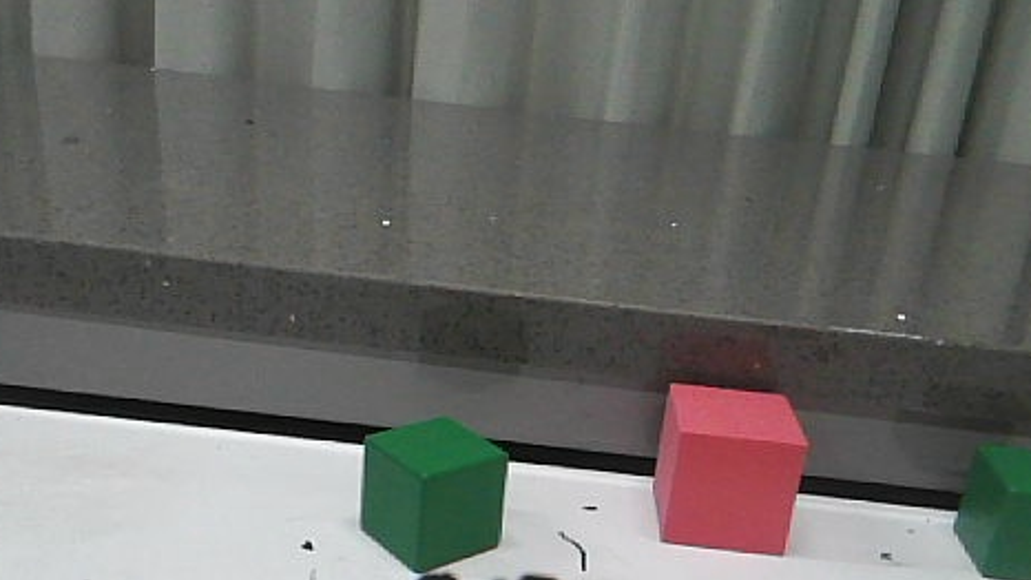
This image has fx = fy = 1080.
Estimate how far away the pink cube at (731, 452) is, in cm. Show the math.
Actual span ≈ 8.1 cm
Edges: (721, 548), (739, 390)
Apparent span = √((739 - 721)² + (548 - 390)²) = 159 px
Distance from the camera = focal length · actual span / apparent span = 1080 · 8.1 / 159 = 55.0 cm
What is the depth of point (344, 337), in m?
0.575
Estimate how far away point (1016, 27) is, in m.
1.061
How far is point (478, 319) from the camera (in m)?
0.564
